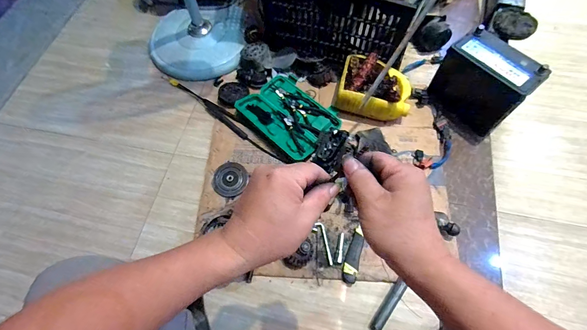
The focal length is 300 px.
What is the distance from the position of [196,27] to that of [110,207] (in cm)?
71.0

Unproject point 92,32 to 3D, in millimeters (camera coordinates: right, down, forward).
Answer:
(-861, -571, 1284)

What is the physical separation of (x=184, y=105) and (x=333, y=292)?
30.43 inches

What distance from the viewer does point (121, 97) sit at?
3.514 ft

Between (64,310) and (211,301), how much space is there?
21.84 inches

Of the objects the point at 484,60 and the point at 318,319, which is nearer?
the point at 318,319

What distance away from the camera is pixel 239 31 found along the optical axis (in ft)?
3.73

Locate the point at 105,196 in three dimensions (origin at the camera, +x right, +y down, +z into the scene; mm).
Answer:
(-534, 89, 852)

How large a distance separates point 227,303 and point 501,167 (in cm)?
85.3

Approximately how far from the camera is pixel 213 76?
3.517ft

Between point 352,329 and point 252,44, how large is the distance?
37.75 inches

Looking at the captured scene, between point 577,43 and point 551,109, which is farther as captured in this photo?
point 577,43

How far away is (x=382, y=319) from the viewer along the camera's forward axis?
705 millimetres

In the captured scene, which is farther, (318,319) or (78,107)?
(78,107)

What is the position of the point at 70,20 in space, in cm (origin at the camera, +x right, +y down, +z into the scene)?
(-97.1, -62.9, 130.1)

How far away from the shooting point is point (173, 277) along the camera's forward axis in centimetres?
24.4

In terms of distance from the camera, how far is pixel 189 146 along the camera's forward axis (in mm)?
947

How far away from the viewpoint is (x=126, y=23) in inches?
51.16

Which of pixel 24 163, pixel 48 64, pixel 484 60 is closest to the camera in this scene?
pixel 484 60

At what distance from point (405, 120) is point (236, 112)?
54.6cm

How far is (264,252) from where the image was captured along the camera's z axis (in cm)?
26.1

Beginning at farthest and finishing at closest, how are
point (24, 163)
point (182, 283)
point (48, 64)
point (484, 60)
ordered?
point (48, 64) > point (24, 163) > point (484, 60) > point (182, 283)

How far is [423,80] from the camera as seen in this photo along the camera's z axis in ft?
3.50
